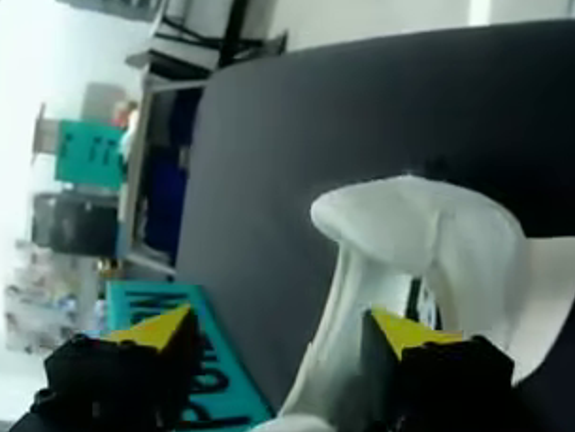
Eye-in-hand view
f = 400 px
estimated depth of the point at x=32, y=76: 234 centimeters.
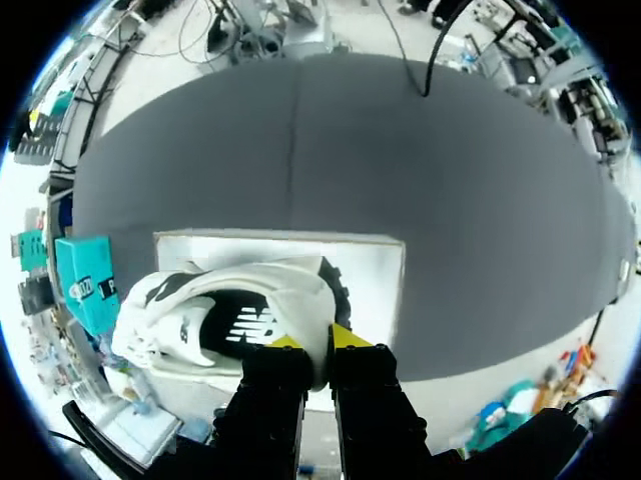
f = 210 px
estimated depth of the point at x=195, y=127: 34 centimeters.
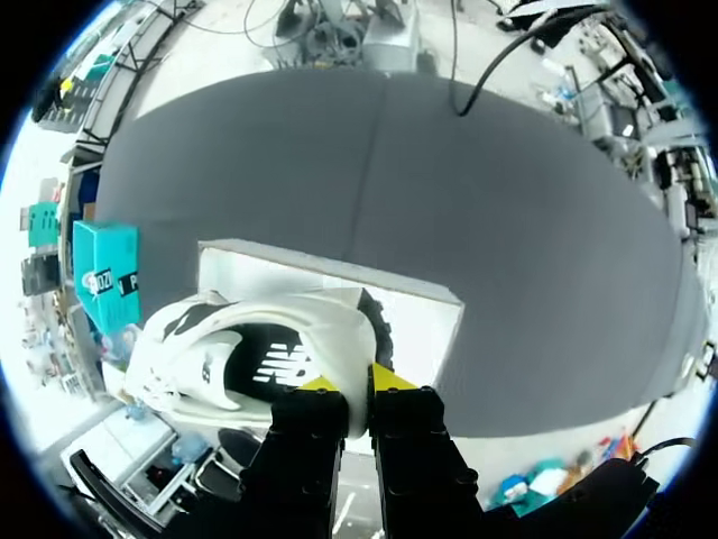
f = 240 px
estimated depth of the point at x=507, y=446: 38 centimeters.
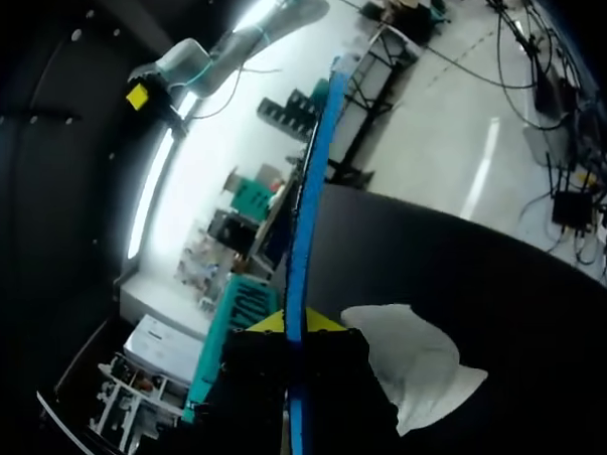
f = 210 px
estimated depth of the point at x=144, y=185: 222 centimeters.
